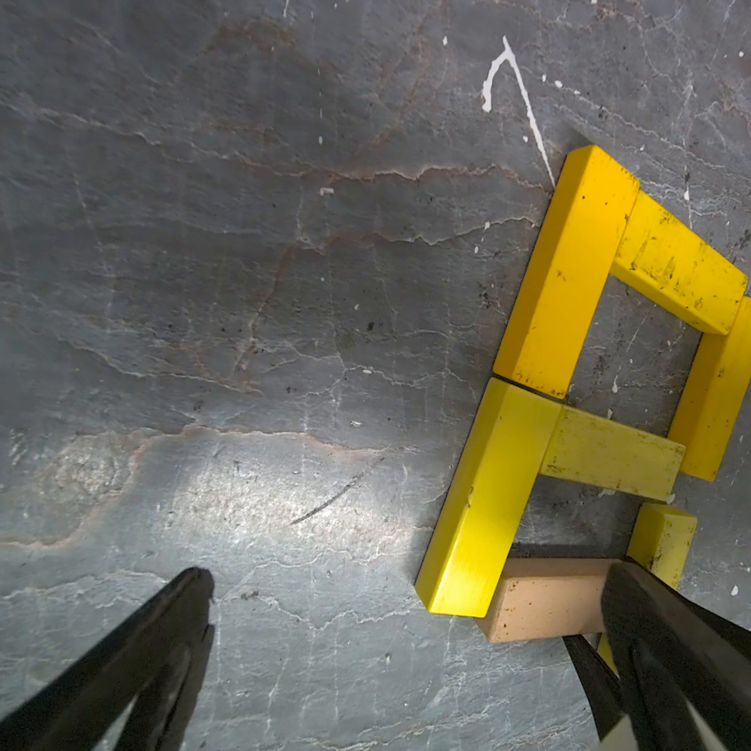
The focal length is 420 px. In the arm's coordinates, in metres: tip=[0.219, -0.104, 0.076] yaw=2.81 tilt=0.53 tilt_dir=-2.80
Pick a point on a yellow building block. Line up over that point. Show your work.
Yellow building block: at (564, 283)
Spot straight below the gripper: (334, 478)
Offset right in the image ≈ 0.088 m
Offset up in the image ≈ 0.067 m
Image right, in the arm's axes = (cos(yaw), sin(yaw)) = (cos(2.81), sin(2.81)) = (-0.946, 0.326)
Image up, in the arm's axes = (-sin(yaw), cos(yaw)) = (-0.326, -0.946)
Move = offset right · image right + offset up · image up = 0.088 · (-0.946, 0.326) + 0.067 · (-0.326, -0.946) = (-0.105, -0.035) m
Goal = tip + move = (0.219, -0.104) + (-0.105, -0.035) = (0.114, -0.139) m
Length of the move = √((-0.105)² + (-0.035)²) = 0.111 m
Lined up to begin with (within 0.02 m)? 0.111 ≥ 0.02, so no
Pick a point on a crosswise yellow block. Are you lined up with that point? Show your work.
Crosswise yellow block: at (518, 415)
Spot straight below the gripper: (334, 478)
Offset right in the image ≈ 0.071 m
Offset up in the image ≈ 0.019 m
Image right, in the arm's axes = (cos(yaw), sin(yaw)) = (cos(2.81), sin(2.81)) = (-0.946, 0.326)
Image up, in the arm's axes = (-sin(yaw), cos(yaw)) = (-0.326, -0.946)
Move = offset right · image right + offset up · image up = 0.071 · (-0.946, 0.326) + 0.019 · (-0.326, -0.946) = (-0.073, 0.005) m
Goal = tip + move = (0.219, -0.104) + (-0.073, 0.005) = (0.146, -0.099) m
Length of the move = √((-0.073)² + 0.005²) = 0.073 m
Lined up (within 0.02 m)? 0.073 ≥ 0.02, so no
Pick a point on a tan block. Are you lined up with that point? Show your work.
Tan block: at (547, 592)
Spot straight below the gripper: (334, 478)
Offset right in the image ≈ 0.092 m
Offset up in the image ≈ -0.062 m
Image right, in the arm's axes = (cos(yaw), sin(yaw)) = (cos(2.81), sin(2.81)) = (-0.946, 0.326)
Image up, in the arm's axes = (-sin(yaw), cos(yaw)) = (-0.326, -0.946)
Move = offset right · image right + offset up · image up = 0.092 · (-0.946, 0.326) + (-0.062) · (-0.326, -0.946) = (-0.067, 0.089) m
Goal = tip + move = (0.219, -0.104) + (-0.067, 0.089) = (0.152, -0.015) m
Length of the move = √((-0.067)² + 0.089²) = 0.111 m
Lined up (within 0.02 m)? 0.111 ≥ 0.02, so no
